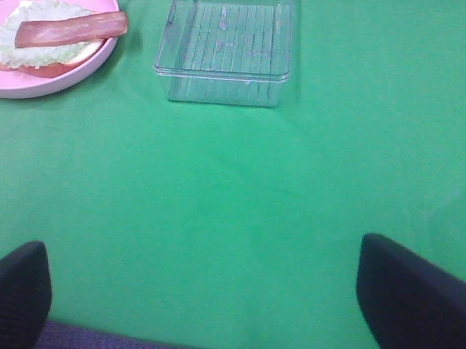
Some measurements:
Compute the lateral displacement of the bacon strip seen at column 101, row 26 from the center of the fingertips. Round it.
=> 10 centimetres left.
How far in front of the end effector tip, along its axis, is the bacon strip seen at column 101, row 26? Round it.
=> Around 36 centimetres.
